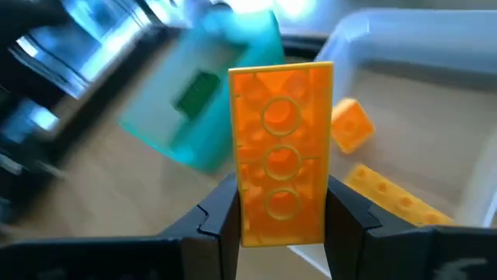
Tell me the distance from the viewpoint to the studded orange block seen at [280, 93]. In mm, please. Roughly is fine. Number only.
77
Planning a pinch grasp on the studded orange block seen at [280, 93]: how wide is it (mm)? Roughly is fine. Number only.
30
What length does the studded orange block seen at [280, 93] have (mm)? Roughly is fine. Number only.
59
